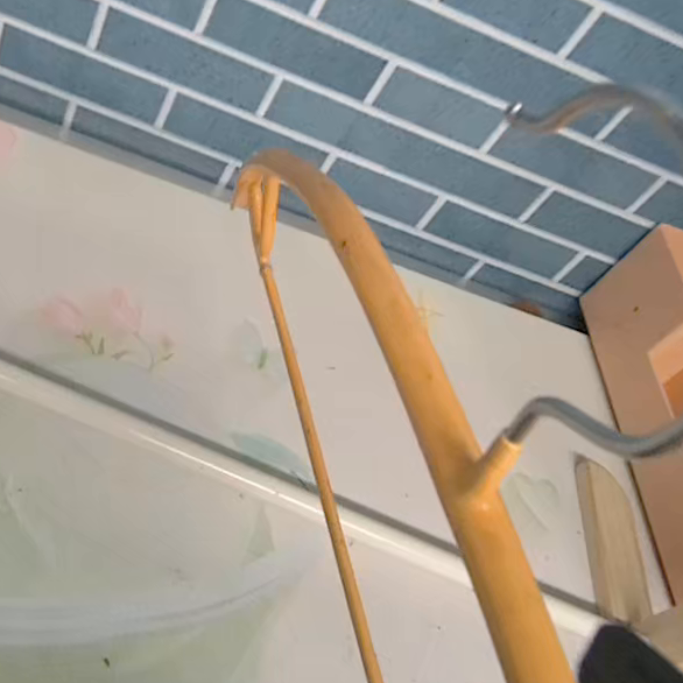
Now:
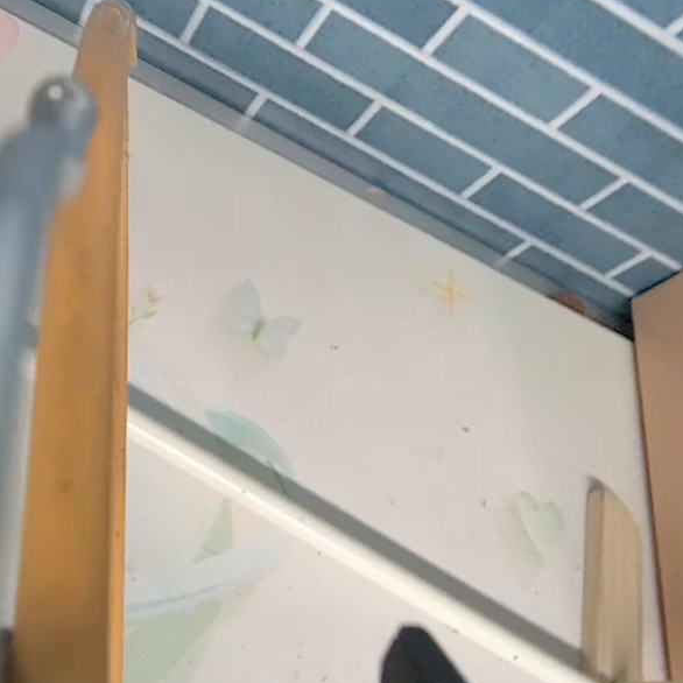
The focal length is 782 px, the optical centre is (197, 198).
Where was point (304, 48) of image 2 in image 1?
[264, 116]
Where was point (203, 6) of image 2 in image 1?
[172, 93]
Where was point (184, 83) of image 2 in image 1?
[163, 164]
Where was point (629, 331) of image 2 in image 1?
[583, 326]
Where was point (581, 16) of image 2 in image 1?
[489, 53]
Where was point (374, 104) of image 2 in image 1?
[330, 156]
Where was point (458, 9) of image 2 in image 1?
[388, 63]
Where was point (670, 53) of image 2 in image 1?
[565, 73]
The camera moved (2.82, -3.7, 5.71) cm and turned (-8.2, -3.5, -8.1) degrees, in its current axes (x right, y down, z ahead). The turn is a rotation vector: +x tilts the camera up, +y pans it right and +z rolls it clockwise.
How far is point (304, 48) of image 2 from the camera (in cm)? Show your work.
Same point in image 1: (264, 116)
Lens distortion: small, but non-square pixels can throw off triangulation
Estimated depth ~ 47.5 cm
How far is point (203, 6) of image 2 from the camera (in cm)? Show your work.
Same point in image 1: (172, 93)
Lens distortion: small, but non-square pixels can throw off triangulation
Estimated depth ~ 47.2 cm
